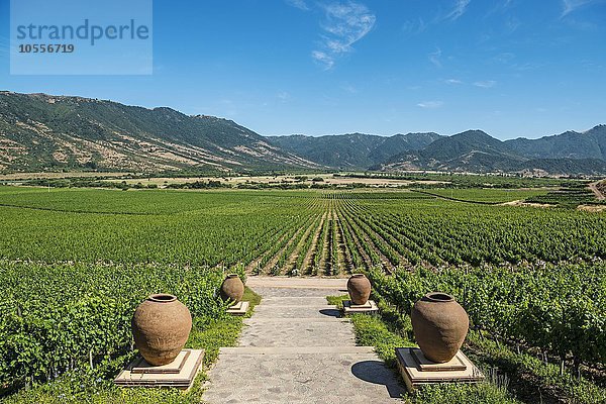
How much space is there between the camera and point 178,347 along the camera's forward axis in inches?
363

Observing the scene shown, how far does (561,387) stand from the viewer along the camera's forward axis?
8.94 meters

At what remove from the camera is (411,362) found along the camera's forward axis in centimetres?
950

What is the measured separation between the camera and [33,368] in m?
9.71

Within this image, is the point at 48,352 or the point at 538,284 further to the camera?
the point at 538,284

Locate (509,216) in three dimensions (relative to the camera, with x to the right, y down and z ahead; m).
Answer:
(28.06, 1.99, 59.69)

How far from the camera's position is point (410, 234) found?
4544 cm

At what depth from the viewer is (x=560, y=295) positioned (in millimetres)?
14727

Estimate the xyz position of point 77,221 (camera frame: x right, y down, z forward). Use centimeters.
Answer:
(-2744, 239, 5341)

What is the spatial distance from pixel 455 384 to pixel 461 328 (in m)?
1.08

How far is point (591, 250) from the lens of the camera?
35.7 metres

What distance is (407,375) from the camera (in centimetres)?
902

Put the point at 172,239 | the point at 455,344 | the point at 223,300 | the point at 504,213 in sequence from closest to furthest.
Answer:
the point at 455,344
the point at 223,300
the point at 172,239
the point at 504,213

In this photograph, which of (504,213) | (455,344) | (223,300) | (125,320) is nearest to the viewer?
(455,344)

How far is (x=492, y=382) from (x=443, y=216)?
176 ft

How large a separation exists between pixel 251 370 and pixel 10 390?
5.32m

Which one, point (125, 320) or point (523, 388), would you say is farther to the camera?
point (125, 320)

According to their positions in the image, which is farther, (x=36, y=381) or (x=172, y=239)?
(x=172, y=239)

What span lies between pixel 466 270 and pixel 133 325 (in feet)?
77.3

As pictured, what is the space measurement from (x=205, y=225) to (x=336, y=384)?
142 feet

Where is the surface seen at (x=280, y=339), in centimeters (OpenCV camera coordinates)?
(-66, 398, 1267)

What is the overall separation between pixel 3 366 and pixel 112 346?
2363mm

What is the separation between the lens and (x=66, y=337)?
9.89m
